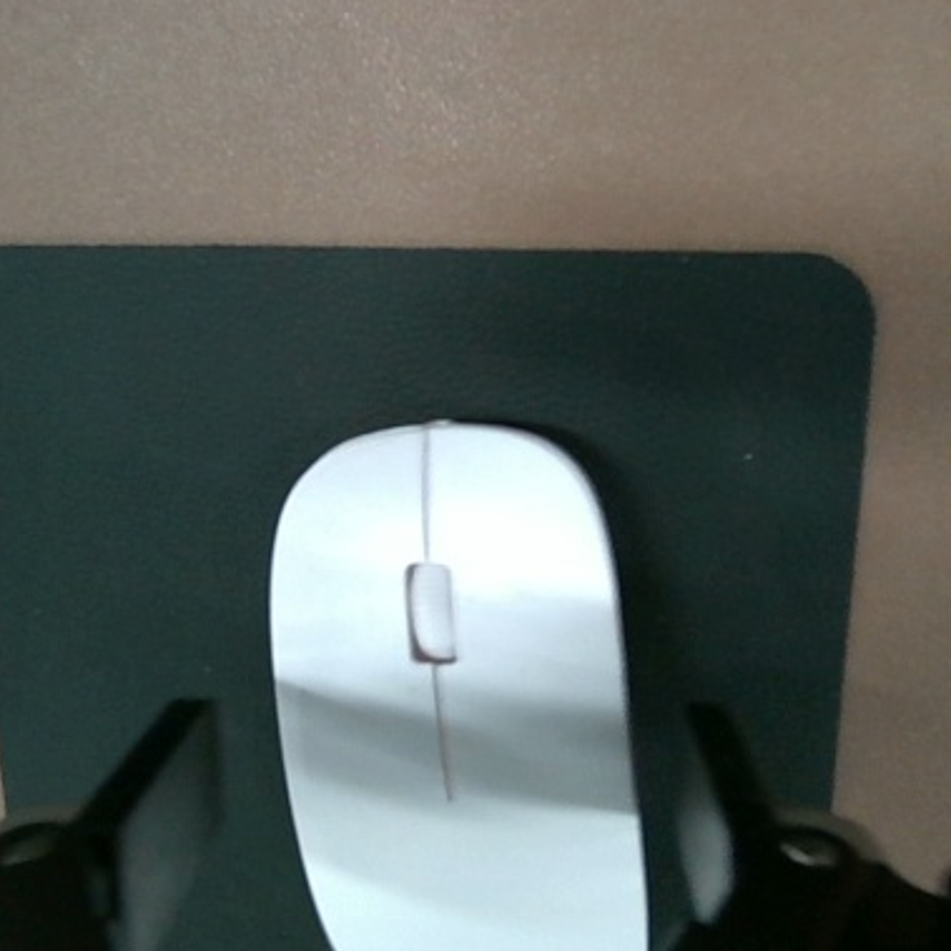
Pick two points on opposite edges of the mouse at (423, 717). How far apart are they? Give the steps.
True size ≈ 5.6 cm
Opposite edges: (280, 731), (625, 699)
Size in the image = √((625 - 280)² + (731 - 699)²) = 346 px
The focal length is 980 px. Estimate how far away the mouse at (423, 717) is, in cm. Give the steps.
Distance from the camera = focal length · true size / size in the image = 980 · 5.6 / 346 = 15.9 cm
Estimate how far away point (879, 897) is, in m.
0.105
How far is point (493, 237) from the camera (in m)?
0.157
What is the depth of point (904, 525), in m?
0.156
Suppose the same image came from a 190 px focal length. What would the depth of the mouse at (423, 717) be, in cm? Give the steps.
Distance from the camera = focal length · true size / size in the image = 190 · 5.6 / 346 = 3.1 cm
